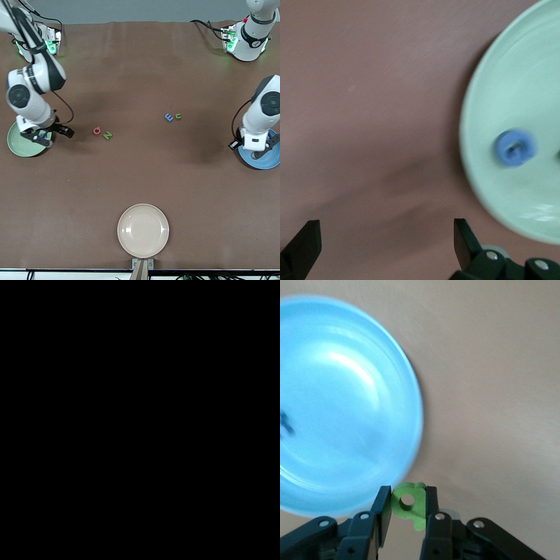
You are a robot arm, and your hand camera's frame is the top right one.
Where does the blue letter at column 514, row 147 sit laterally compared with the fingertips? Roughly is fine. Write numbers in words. Right eleven centimetres
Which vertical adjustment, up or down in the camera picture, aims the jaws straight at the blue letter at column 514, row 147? Up
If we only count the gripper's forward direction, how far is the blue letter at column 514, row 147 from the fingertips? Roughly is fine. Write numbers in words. Three centimetres
